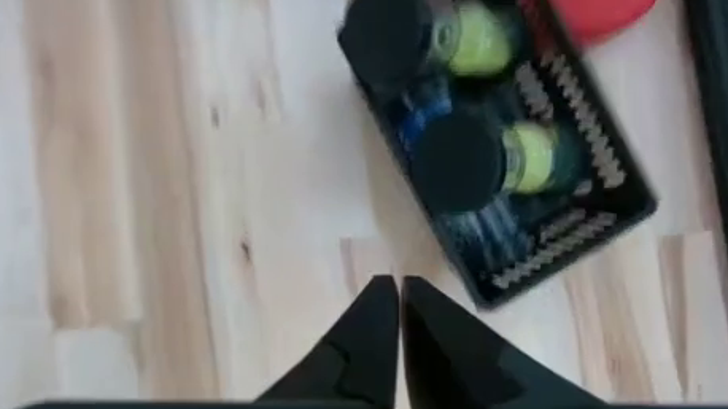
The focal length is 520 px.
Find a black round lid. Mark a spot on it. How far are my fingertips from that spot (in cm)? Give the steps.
Where the fingertips would meet: pixel (400, 299), depth ≈ 10.9 cm
Black round lid: pixel (456, 169), depth ≈ 22.1 cm
Forward = object depth - fingertip depth = 22.1 - 10.9 = 11.2 cm
Right of the fingertips ≈ 3.5 cm
Down from the fingertips ≈ -3.6 cm
Straight-line distance = √(forward² + right² + down²) = √(11.2² + 3.5² + (-3.6)²) = 12.3 cm
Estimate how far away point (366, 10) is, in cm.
22.6
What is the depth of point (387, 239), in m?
0.29
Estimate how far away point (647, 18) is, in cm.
33.5
